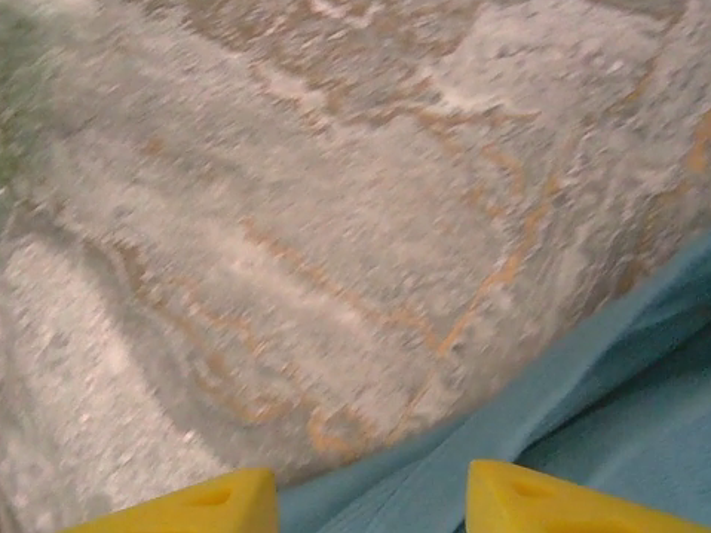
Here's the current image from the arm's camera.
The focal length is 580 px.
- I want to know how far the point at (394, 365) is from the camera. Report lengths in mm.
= 162
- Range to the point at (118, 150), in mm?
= 203
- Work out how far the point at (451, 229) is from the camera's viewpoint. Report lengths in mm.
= 155
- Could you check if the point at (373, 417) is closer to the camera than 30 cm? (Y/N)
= Y
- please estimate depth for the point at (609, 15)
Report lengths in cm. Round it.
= 14
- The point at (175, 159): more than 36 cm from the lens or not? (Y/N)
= N
